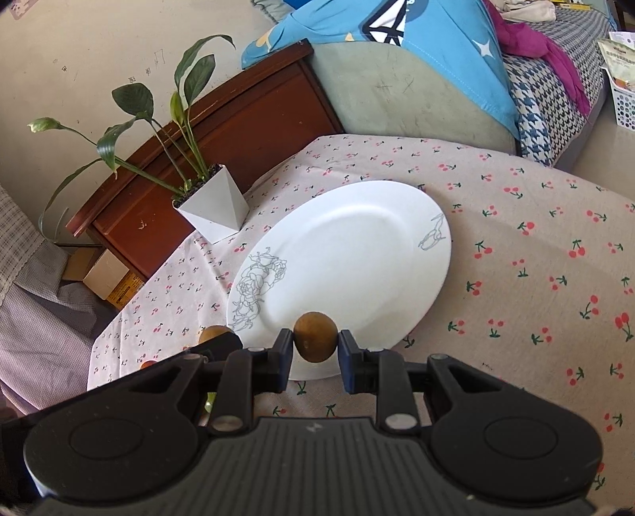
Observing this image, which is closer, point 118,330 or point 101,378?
point 101,378

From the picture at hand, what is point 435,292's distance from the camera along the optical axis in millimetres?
170

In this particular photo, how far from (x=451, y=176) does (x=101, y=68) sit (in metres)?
0.866

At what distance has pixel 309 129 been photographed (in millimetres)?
482

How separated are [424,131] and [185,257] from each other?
403 millimetres

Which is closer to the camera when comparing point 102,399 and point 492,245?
point 102,399

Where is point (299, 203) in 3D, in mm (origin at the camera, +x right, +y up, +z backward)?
(-18, 80, -365)

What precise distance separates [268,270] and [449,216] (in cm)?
17.4

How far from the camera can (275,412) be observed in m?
0.185

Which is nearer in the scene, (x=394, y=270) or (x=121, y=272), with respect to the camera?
(x=394, y=270)

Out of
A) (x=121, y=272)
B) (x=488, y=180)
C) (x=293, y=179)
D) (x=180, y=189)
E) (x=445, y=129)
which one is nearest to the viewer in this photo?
(x=488, y=180)

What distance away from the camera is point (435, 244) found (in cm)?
19.5

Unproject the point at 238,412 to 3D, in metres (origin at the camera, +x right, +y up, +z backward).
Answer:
(-0.017, -0.034, -0.061)

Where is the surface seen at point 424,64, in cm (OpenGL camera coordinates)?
(12.8, 23.4, -26.6)

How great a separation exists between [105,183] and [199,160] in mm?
153

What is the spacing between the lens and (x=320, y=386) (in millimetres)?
184

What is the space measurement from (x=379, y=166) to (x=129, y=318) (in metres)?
0.423

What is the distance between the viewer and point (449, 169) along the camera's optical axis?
10.10 inches

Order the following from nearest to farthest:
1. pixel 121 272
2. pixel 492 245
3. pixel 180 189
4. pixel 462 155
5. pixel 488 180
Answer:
pixel 492 245
pixel 488 180
pixel 462 155
pixel 180 189
pixel 121 272

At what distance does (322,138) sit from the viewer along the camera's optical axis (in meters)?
0.478

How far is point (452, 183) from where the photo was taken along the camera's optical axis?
24.3 cm

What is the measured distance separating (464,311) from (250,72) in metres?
0.430

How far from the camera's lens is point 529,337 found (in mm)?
135
